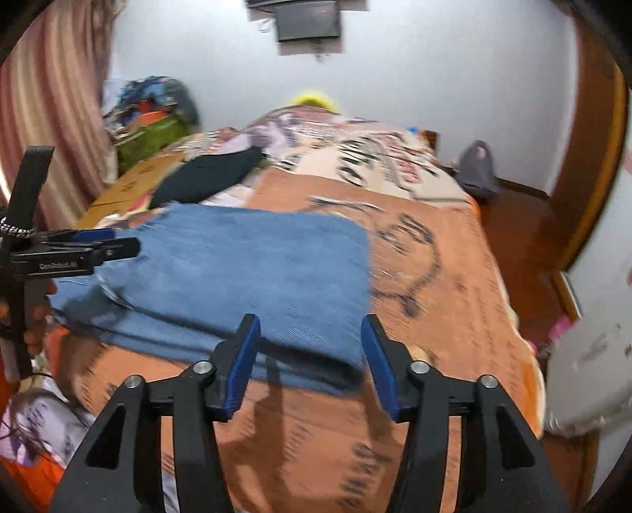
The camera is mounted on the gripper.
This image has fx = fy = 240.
Input: Estimate how far from the lens pixel [157, 86] is.
A: 568 mm B: 2265 mm C: 284 mm D: 1134 mm
Output: D
Input: Check whether the distance from the camera to pixel [438, 342] exceeds 420 mm.
A: Yes B: No
Output: B
Input: Range to pixel [300, 397]?
A: 63 mm B: 305 mm C: 139 mm D: 670 mm
Output: C
Input: How much further from the camera does pixel [398, 163] appear to be than pixel [243, 295]?
A: 69 mm B: 33 mm C: 141 mm D: 289 mm
Output: D
